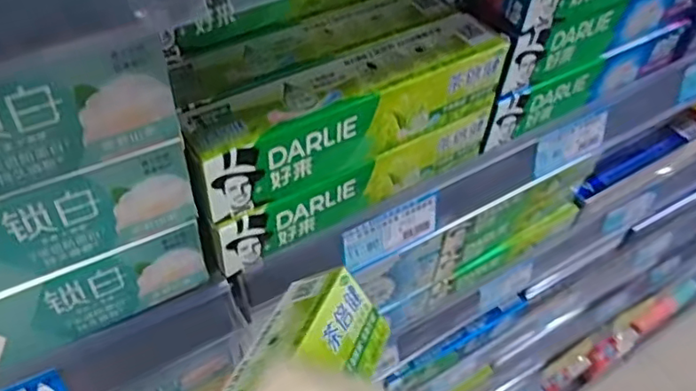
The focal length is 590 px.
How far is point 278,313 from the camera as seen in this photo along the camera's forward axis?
30.6 cm

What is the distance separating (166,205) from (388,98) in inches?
5.24

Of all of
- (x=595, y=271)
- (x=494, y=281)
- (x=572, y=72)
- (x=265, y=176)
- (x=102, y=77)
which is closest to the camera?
(x=102, y=77)

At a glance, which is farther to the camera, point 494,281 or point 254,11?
point 494,281

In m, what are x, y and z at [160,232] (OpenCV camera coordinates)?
(-0.096, 0.019, 0.292)

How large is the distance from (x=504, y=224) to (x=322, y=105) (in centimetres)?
31.8

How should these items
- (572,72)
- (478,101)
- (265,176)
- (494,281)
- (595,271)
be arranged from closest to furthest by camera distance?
1. (265,176)
2. (478,101)
3. (572,72)
4. (494,281)
5. (595,271)

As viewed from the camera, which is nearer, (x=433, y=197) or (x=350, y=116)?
(x=350, y=116)

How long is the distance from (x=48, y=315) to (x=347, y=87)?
19.4 cm

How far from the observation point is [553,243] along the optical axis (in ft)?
2.24

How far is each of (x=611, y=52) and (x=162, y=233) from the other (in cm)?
34.3

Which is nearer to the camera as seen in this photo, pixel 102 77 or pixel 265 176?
pixel 102 77

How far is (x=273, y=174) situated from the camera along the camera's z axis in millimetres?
313

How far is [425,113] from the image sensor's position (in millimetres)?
357

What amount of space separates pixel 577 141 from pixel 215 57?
0.982 ft

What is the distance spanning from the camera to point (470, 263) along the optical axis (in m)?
0.58

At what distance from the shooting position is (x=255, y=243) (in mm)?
338

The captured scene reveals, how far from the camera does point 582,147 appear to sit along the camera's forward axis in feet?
1.61

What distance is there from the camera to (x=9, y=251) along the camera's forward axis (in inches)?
9.82

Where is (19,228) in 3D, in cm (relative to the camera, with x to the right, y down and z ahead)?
(-14.1, 1.4, 24.4)

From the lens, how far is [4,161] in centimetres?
22.0

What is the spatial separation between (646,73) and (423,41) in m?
0.24

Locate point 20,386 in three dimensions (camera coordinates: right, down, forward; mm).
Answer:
(-170, 99, 294)
